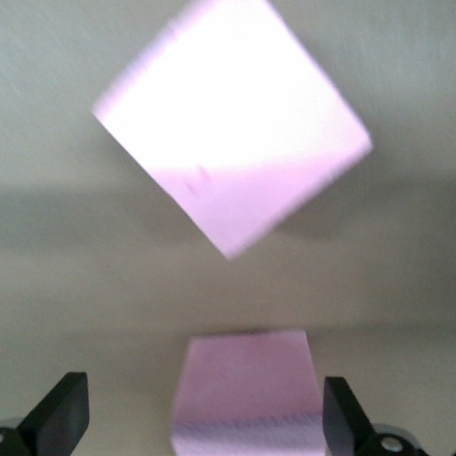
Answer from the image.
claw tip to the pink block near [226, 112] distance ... 0.11 m.
